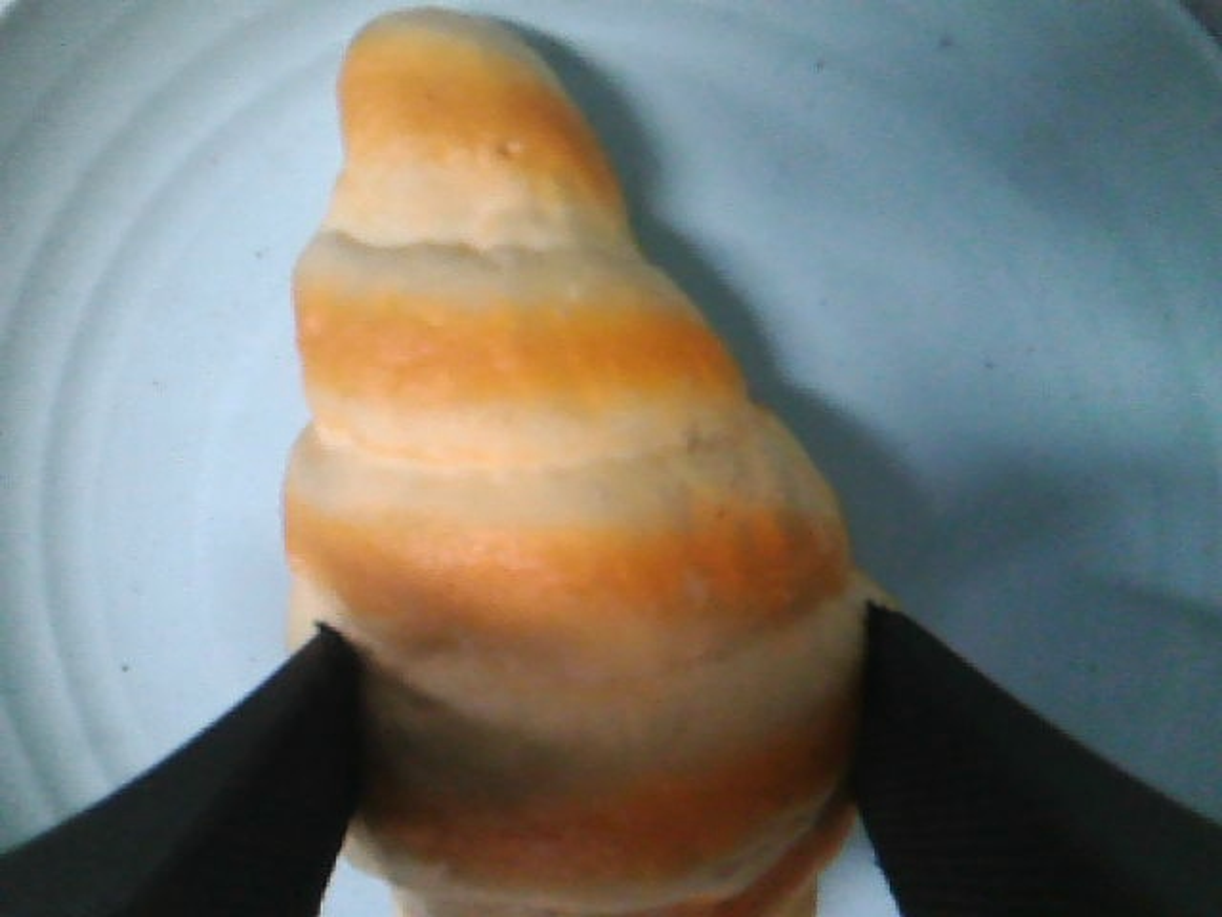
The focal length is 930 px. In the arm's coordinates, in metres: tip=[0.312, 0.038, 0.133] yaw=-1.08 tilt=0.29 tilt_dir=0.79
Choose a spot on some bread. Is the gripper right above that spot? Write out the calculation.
Bread: pixel (575, 535)
Going straight down, the gripper lands at: (624, 692)
Error right in the picture ≈ -0.003 m
Error up in the picture ≈ 0.023 m
Picture right, in the arm's axes = (cos(yaw), sin(yaw)) = (cos(-1.08), sin(-1.08)) = (0.471, -0.882)
Picture up, in the arm's axes = (-sin(yaw), cos(yaw)) = (0.882, 0.471)
Move = error right × picture right + error up × picture up = -0.003 × (0.471, -0.882) + 0.023 × (0.882, 0.471) = (0.019, 0.013) m
New position = tip + move = (0.312, 0.038) + (0.019, 0.013) = (0.331, 0.051) m
Length of the move = √(0.019² + 0.013²) = 0.023 m
Lined up (within 0.02 m)? 0.023 ≥ 0.02, so no
